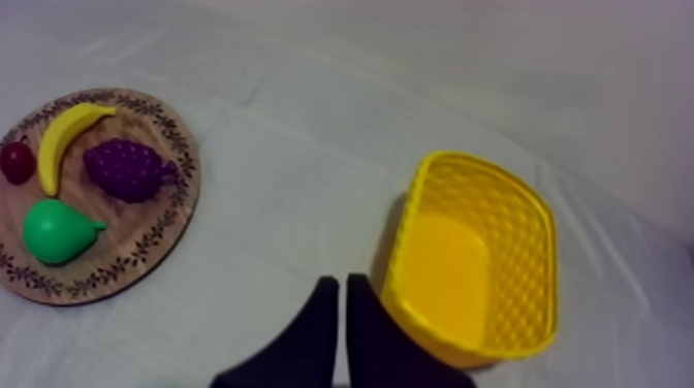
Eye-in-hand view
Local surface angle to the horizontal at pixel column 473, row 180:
86 deg
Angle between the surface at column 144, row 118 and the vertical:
82 deg
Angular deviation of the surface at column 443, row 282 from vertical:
89 deg
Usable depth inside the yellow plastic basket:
10.4 cm
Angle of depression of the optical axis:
53 deg
